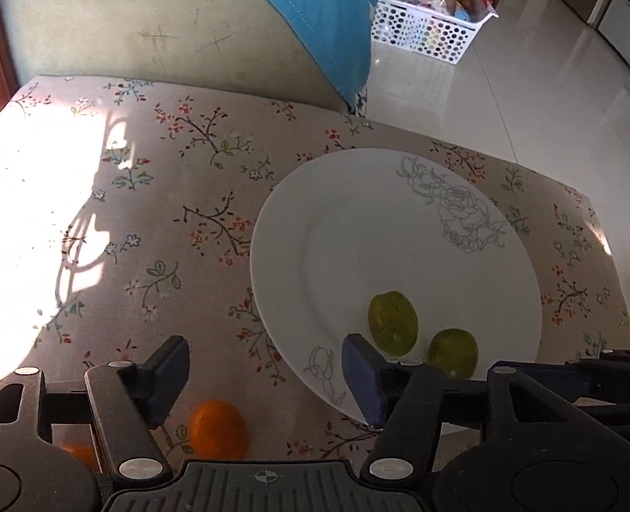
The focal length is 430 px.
Find the distance between the point at (107, 392) and the camera.
(A) 4.4 centimeters
(B) 1.2 centimeters
(C) 8.5 centimeters
(D) 2.3 centimeters
(C)
Is the point at (15, 306) in excess of 40 centimeters from the lens?
(A) No
(B) Yes
(A)
Checking: how far is the point at (529, 130) from my camera right now?
(A) 199.6 centimeters
(B) 108.5 centimeters
(B)
